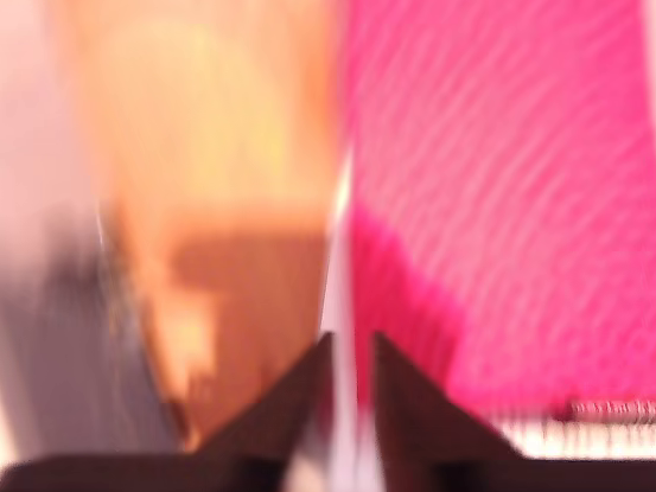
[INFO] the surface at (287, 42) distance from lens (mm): 252
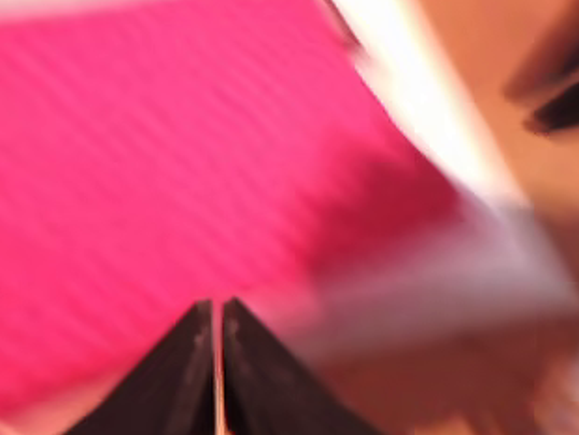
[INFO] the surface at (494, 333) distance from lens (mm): 321
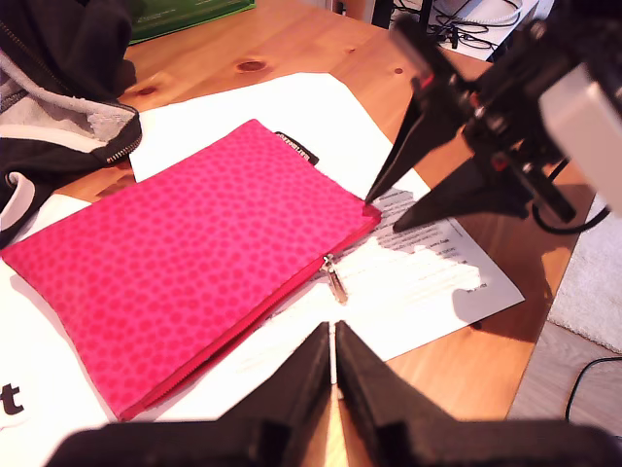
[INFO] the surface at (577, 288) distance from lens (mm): 1324
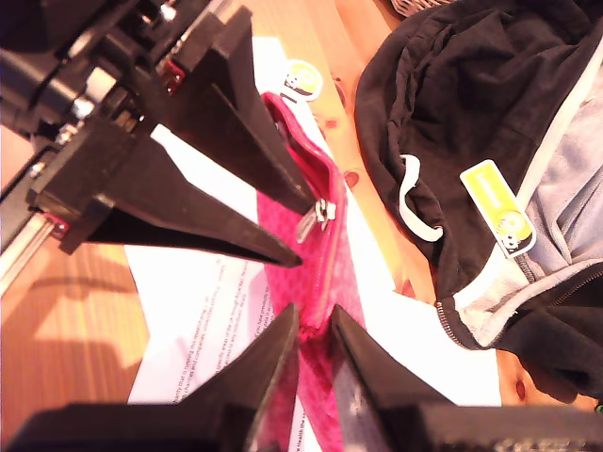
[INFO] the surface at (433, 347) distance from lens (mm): 377
